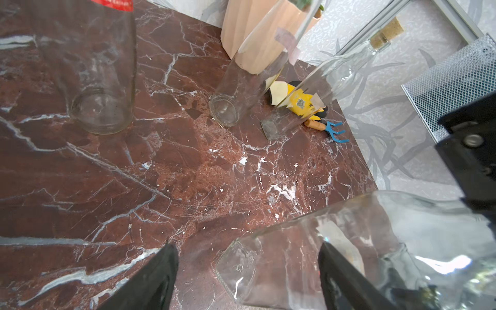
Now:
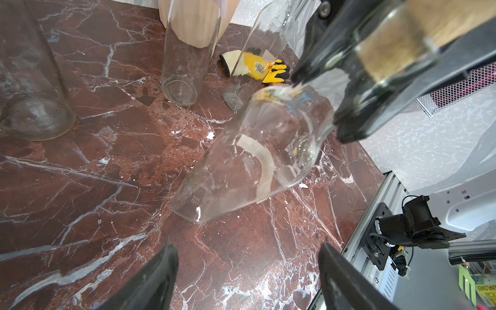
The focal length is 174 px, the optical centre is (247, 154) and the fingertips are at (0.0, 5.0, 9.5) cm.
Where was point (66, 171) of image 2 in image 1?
[112, 169]
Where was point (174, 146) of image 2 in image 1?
[209, 165]
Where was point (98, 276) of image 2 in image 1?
[117, 283]
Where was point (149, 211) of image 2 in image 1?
[174, 227]
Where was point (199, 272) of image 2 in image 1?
[208, 303]
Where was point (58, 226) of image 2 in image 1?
[94, 222]
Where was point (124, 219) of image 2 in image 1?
[151, 229]
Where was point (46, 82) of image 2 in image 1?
[116, 79]
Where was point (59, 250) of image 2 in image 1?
[89, 247]
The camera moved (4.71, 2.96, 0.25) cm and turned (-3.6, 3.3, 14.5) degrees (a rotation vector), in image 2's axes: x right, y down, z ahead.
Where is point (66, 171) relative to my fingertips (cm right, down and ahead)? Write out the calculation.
In image 1: (112, 169)
Lens distortion: small
With the camera's turn undone = (112, 169) rotated by (3.6, -3.3, -14.5) degrees = (104, 194)
Parallax in x = 104 − 66 = 38 px
Pixels from centre = 104 − 247 = -143 px
Depth = (focal length × move right − pixels from centre × move ahead) ÷ parallax = (174 × 4.71 − (-143) × 0.25) ÷ 38 = (819.54 − (-35.75)) ÷ 38 = 855.29 ÷ 38 = 22.5 cm
Right of the camera = (x − centre x) × depth ÷ focal length = (66 − 247) × 22.5 ÷ 174 = -23.4 cm
Down from the camera = (y − centre y) × depth ÷ focal length = (171 − 154) × 22.5 ÷ 174 = 2.2 cm
From the fingertips = (right, down, depth) − fingertips = (-23.4, 2.2, 22.5) − (0.0, 5.0, 9.5) = (-23.4, -2.8, 13.0) cm
Is that point where the fingertips would close? no
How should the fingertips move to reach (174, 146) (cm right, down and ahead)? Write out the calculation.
In image 1: (209, 165)
Lens distortion: small
With the camera's turn undone = (209, 165) rotated by (3.6, -3.3, -14.5) degrees = (201, 165)
Parallax in x = 201 − 174 = 27 px
Pixels from centre = 201 − 247 = -46 px
Depth = (focal length × move right − pixels from centre × move ahead) ÷ parallax = (174 × 4.71 − (-46) × 0.25) ÷ 27 = (819.54 − (-11.5)) ÷ 27 = 831.04 ÷ 27 = 30.8 cm
Right of the camera ≈ -12.9 cm
Down from the camera ≈ -1.2 cm
From the fingertips = (right, down, depth) − fingertips = (-12.9, -1.2, 30.8) − (0.0, 5.0, 9.5) = (-12.9, -6.2, 21.3) cm
Is that point where the fingertips would close? no
